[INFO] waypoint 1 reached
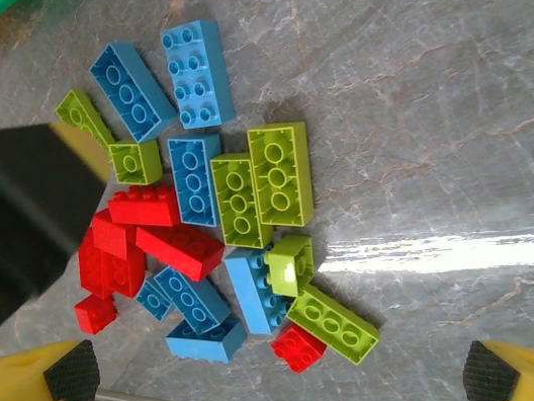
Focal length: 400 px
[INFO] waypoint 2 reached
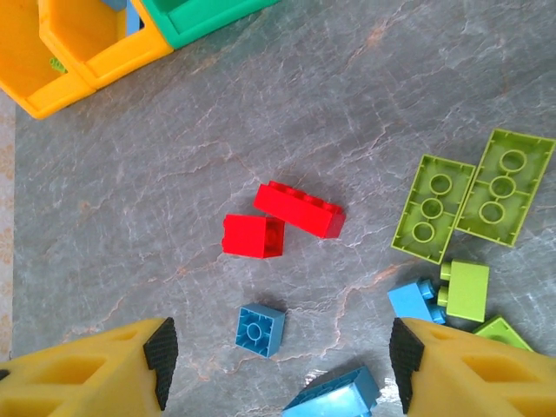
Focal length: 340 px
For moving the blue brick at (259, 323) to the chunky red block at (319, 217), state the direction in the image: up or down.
Up
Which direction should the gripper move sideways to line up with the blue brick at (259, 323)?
Left
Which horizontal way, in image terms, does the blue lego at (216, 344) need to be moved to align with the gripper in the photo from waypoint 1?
Right
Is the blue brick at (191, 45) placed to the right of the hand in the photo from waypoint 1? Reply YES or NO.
NO
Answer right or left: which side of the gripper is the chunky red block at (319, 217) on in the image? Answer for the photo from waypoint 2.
Right
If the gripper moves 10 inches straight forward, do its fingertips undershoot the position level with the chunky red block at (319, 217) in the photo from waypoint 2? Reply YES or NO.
NO
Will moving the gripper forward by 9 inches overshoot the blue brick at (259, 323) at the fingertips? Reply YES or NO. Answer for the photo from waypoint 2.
YES
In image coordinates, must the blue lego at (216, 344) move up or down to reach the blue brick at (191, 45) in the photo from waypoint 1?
Up
